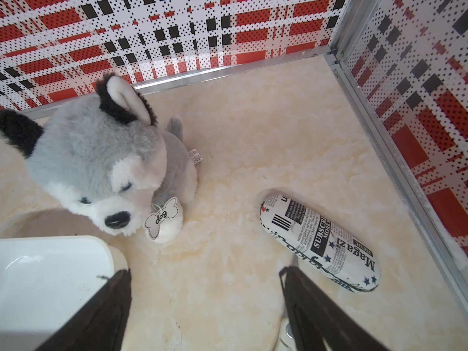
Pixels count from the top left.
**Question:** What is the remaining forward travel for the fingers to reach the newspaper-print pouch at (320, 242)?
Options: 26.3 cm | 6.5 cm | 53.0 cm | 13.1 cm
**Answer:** 13.1 cm

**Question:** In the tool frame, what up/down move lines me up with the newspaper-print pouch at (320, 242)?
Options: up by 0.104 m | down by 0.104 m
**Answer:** down by 0.104 m

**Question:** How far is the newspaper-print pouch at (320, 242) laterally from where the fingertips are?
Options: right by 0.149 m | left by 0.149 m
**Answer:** right by 0.149 m

